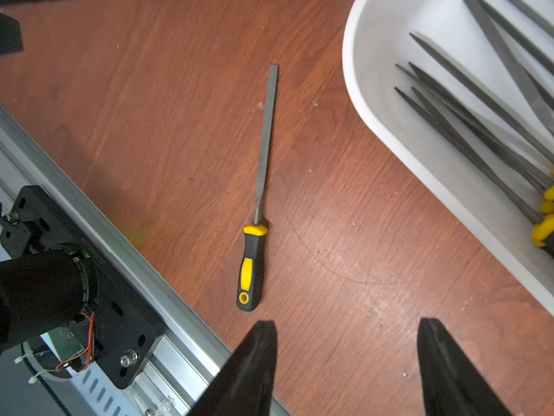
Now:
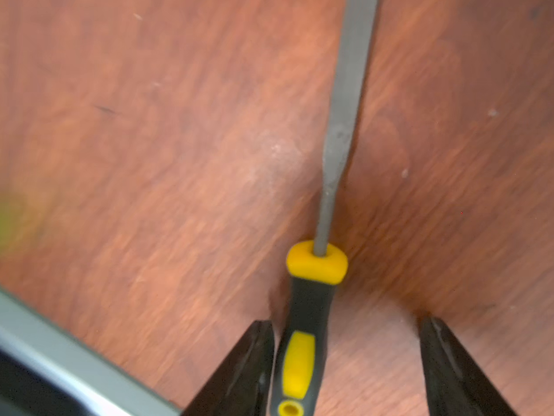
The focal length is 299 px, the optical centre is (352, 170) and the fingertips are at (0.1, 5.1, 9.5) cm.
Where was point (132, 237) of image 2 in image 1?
[193, 229]
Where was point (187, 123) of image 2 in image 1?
[216, 181]
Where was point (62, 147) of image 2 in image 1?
[175, 194]
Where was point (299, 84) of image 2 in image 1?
[251, 164]
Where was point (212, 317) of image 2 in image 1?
[220, 265]
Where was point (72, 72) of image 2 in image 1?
[183, 167]
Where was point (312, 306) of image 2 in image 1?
[250, 245]
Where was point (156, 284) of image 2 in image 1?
[199, 250]
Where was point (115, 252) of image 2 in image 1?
[186, 236]
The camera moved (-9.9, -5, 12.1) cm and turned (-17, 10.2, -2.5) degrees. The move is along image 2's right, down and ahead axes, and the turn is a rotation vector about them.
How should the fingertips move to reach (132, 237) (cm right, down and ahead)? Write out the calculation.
Match in image 1: (193, 229)
Lens distortion: small
Without the rotation = (193, 229) rotated by (17, -10.2, 2.5) degrees = (118, 132)
Shift in y = 132 - 237 = -105 px
Pixels from centre = 132 - 170 = -38 px
Depth = (focal length * move down - pixels from centre * move ahead) / shift = (299 * (-5) - (-38) * 12.1) / (-105) = (-1495 - (-459.8)) / (-105) = -1035.2 / (-105) = 9.9 cm
Right of the camera = (x - centre x) * depth / focal length = (132 - 352) * 9.9 / 299 = -7.3 cm
Down from the camera = (y - centre y) * depth / focal length = (237 - 170) * 9.9 / 299 = 2.2 cm
From the fingertips = (right, down, depth) - fingertips = (-7.3, 2.2, 9.9) - (0.1, 5.1, 9.5) = (-7.4, -2.9, 0.4) cm
If I closed now, would that point be between the fingertips? no
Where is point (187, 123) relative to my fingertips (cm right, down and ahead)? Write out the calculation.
Match in image 1: (216, 181)
Lens distortion: small
Without the rotation = (216, 181) rotated by (17, -10.2, 2.5) degrees = (139, 78)
Shift in x = 139 - 187 = -48 px
Pixels from centre = 139 - 352 = -213 px
Depth = (focal length * move right - pixels from centre * move ahead) / shift = (299 * (-9.9) - (-213) * 12.1) / (-48) = (-2960.1 - (-2577.3)) / (-48) = -382.8 / (-48) = 8.0 cm
Right of the camera = (x - centre x) * depth / focal length = (187 - 352) * 8.0 / 299 = -4.4 cm
Down from the camera = (y - centre y) * depth / focal length = (123 - 170) * 8.0 / 299 = -1.3 cm
From the fingertips = (right, down, depth) - fingertips = (-4.4, -1.3, 8.0) - (0.1, 5.1, 9.5) = (-4.5, -6.4, -1.5) cm
If I closed now, would that point be between the fingertips? no
